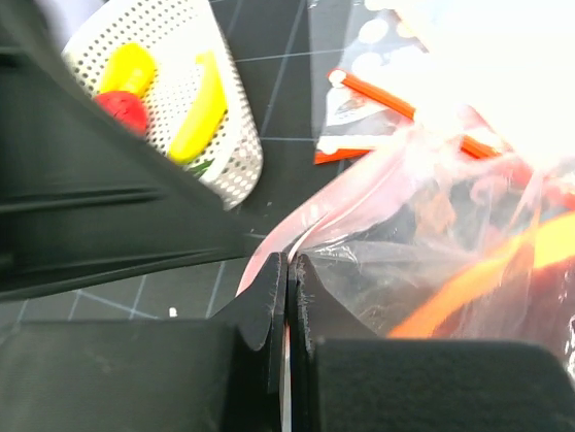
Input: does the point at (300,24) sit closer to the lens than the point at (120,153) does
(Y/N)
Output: N.
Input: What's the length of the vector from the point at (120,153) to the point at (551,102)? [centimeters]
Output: 32.2
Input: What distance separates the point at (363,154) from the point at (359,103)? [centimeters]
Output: 5.5
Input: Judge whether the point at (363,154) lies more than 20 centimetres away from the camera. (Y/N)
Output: Y.
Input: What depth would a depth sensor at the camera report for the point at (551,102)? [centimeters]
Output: 30.5
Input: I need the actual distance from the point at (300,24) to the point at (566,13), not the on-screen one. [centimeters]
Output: 26.8
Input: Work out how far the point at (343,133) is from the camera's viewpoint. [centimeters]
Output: 39.0
